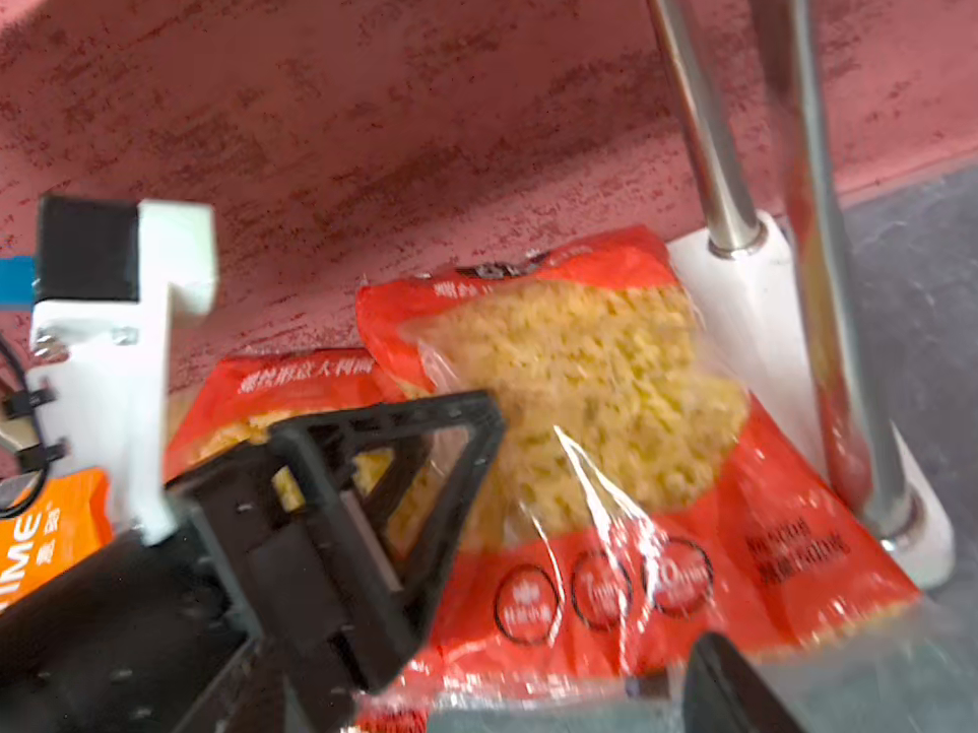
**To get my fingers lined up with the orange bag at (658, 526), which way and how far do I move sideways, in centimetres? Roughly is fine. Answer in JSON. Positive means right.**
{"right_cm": 6}

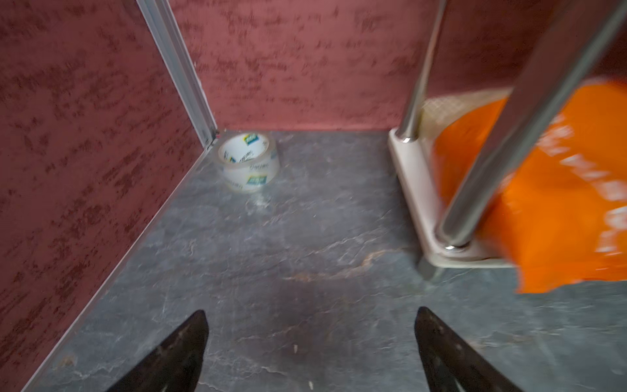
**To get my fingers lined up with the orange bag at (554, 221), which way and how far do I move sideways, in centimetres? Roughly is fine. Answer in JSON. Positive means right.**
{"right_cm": 15}

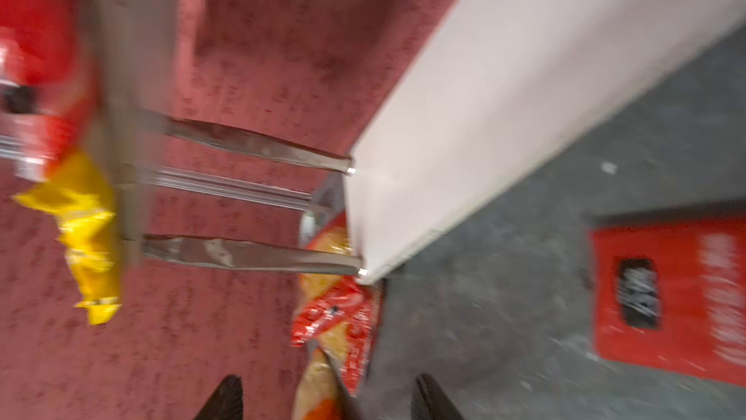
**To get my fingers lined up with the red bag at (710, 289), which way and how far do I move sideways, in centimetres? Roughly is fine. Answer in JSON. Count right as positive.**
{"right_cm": 22}

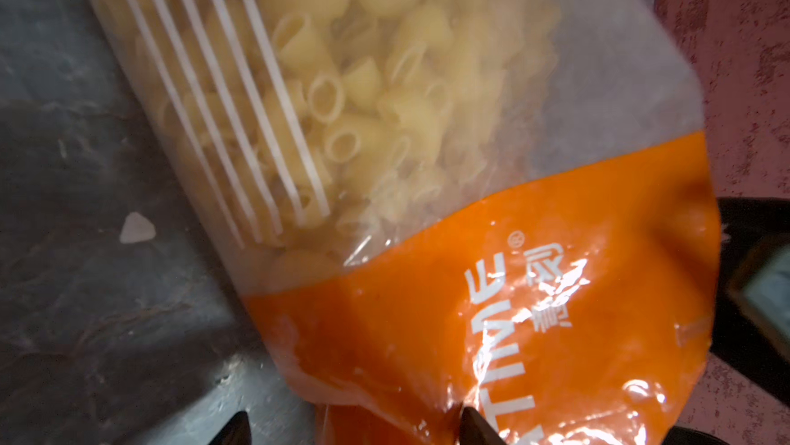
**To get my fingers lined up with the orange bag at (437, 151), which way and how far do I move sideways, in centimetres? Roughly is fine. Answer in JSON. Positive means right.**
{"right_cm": 2}

